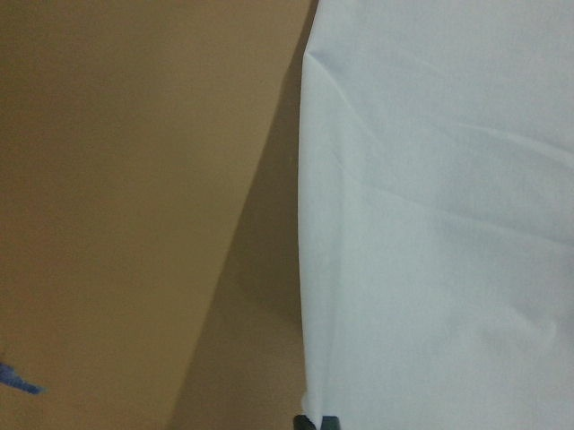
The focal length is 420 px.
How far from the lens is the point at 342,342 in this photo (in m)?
0.237

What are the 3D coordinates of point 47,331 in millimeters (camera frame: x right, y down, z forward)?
(-135, 65, 234)

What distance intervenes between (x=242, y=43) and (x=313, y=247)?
0.127m

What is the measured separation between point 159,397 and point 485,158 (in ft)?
0.784

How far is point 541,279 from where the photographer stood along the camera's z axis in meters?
0.254

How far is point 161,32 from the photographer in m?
0.243

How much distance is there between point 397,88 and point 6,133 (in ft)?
0.749

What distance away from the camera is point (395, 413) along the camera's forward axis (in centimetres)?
24.1

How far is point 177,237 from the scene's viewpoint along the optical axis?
9.48 inches

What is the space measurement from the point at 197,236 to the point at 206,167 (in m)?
0.040

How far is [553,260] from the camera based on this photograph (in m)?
0.255

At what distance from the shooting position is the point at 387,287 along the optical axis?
244 mm

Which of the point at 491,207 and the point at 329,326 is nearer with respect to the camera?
the point at 329,326

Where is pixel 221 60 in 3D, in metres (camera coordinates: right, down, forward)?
(-0.038, -0.092, 0.245)

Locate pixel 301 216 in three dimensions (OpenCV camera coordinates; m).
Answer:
(0.008, -0.001, 0.239)

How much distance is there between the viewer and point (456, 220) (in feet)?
0.827

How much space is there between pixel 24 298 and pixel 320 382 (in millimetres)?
171

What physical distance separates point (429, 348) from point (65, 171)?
23.4cm

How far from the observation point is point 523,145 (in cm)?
25.6
